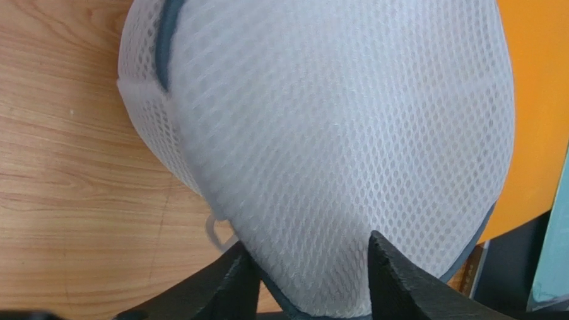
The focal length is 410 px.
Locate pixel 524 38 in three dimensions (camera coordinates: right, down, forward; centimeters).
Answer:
(20.4, -10.3, 33.6)

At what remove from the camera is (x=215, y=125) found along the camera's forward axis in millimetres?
117

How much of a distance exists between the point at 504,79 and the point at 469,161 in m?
0.040

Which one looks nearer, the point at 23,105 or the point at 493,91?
the point at 493,91

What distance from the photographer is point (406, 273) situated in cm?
9.7

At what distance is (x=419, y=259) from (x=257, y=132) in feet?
0.286

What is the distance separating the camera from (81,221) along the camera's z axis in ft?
0.747

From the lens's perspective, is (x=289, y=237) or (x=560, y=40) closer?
(x=289, y=237)

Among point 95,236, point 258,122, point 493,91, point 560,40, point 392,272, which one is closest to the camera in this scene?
point 392,272

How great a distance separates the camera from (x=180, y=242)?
0.834ft

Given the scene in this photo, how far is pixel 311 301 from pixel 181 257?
0.141m

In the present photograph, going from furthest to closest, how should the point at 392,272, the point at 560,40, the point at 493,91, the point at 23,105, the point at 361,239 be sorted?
the point at 560,40 → the point at 23,105 → the point at 493,91 → the point at 361,239 → the point at 392,272

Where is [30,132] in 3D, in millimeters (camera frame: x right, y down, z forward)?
(-124, -13, 211)

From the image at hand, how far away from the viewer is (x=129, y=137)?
0.757 feet

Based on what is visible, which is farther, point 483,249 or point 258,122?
point 483,249

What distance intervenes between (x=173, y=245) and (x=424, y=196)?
0.159 m

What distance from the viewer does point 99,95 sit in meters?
0.221

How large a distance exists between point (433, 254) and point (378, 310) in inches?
2.37

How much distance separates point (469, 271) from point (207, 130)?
1.144ft

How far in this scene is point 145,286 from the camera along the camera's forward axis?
25.0 centimetres

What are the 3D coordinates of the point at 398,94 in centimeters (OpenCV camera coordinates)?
(4.3, -2.4, 15.0)

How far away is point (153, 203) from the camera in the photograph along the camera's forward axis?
24.3 centimetres

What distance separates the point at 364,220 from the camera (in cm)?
14.6
